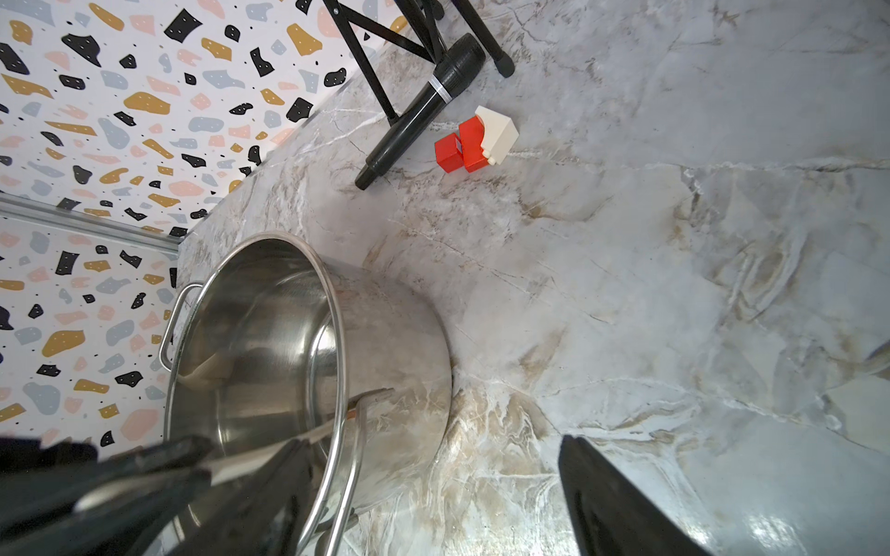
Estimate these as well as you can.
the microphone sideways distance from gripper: Right: 0.7 inches.
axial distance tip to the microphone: 15.1 inches.
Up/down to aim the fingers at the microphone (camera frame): Up.
